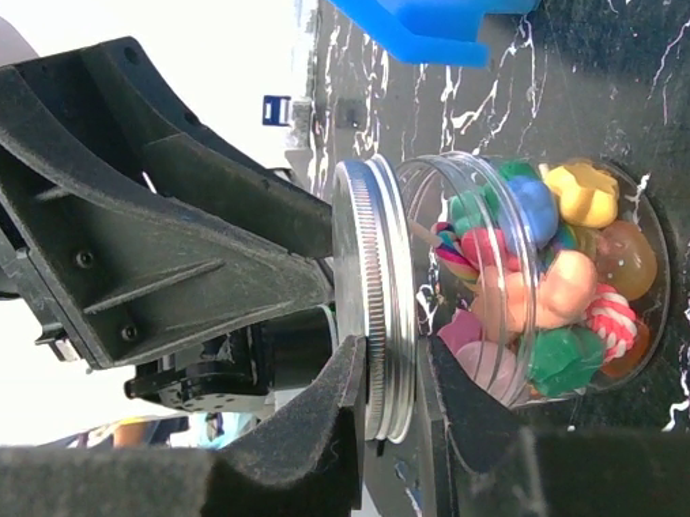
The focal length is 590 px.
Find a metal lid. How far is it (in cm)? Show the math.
Location: (370, 237)
Endpoints: (367, 161), (383, 438)
Span in the image = √((383 − 367)² + (438 − 161)²) = 277 px
Physical span ≈ 7.2 cm
Distance from the camera = focal length × physical span ÷ span in the image = 590 × 7.2 ÷ 277 = 15.3 cm
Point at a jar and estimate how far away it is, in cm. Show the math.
Location: (539, 257)
Endpoints: (524, 160), (557, 399)
Span in the image = √((557 − 524)² + (399 − 160)²) = 241 px
Physical span ≈ 7.1 cm
Distance from the camera = focal length × physical span ÷ span in the image = 590 × 7.1 ÷ 241 = 17.4 cm
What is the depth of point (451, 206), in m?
0.187
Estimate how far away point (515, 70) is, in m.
0.235
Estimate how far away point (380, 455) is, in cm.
40.5
